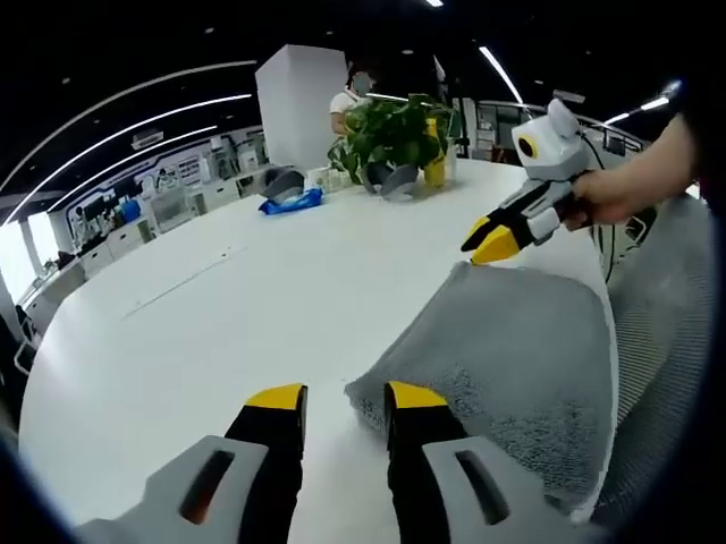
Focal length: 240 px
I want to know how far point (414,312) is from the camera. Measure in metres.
The camera is 0.23 metres from point (414,312).

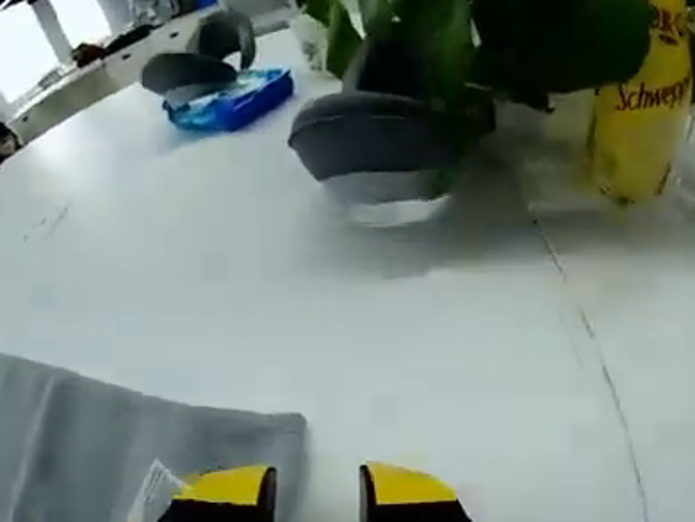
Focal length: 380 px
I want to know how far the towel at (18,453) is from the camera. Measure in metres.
The camera is 0.15 metres from the towel at (18,453).

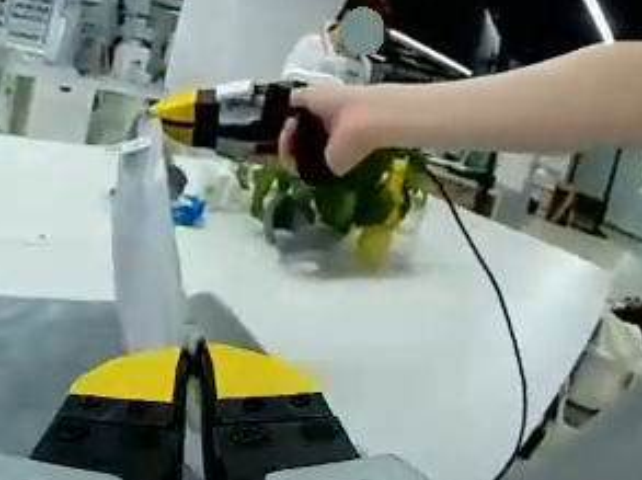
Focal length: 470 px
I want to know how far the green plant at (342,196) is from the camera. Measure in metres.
The camera is 0.81 metres from the green plant at (342,196).

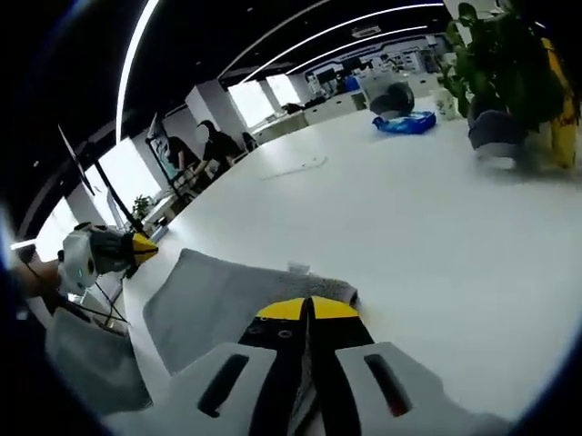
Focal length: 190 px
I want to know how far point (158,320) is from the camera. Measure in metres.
The camera is 0.21 metres from point (158,320).

